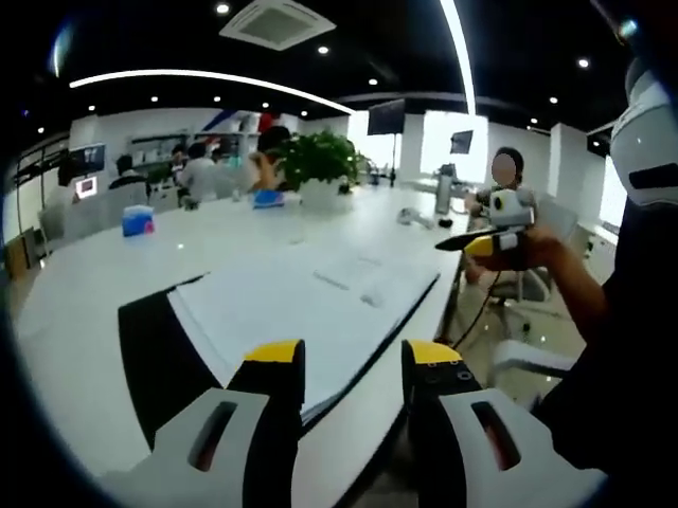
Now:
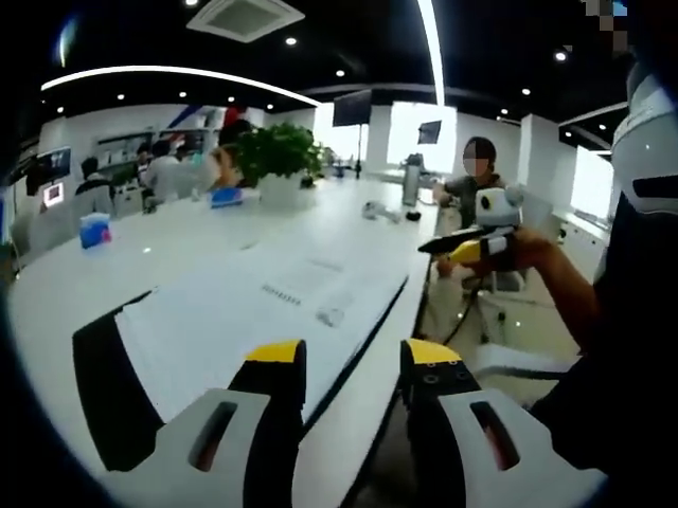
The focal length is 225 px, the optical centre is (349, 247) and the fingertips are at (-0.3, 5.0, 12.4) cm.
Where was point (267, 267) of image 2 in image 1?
[310, 262]
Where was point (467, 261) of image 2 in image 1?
[480, 255]
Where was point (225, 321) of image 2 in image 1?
[274, 304]
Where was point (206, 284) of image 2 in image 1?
[256, 272]
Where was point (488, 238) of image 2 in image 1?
[500, 235]
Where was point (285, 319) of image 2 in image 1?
[325, 308]
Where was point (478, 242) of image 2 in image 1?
[490, 238]
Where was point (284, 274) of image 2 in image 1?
[326, 270]
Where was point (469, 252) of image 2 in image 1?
[482, 246]
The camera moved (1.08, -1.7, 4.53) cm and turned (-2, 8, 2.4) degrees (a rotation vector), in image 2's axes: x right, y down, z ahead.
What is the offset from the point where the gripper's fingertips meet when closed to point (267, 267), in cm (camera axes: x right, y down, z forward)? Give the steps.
In image 1: (310, 262)
Lens distortion: too large to triangulate
Estimated depth: about 35.1 cm
Right of the camera: about -13.4 cm
Down from the camera: about 3.2 cm
Offset = (right, down, depth) - fingertips = (-13.4, 3.2, 35.1) - (-0.3, 5.0, 12.4) = (-13.1, -1.8, 22.7) cm
Between the fingers? no
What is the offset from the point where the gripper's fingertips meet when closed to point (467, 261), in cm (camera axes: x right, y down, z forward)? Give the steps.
In image 1: (480, 255)
Lens distortion: too large to triangulate
Estimated depth: about 27.4 cm
Right of the camera: about 16.1 cm
Down from the camera: about 2.0 cm
Offset = (right, down, depth) - fingertips = (16.1, 2.0, 27.4) - (-0.3, 5.0, 12.4) = (16.4, -3.0, 15.0) cm
Between the fingers? no
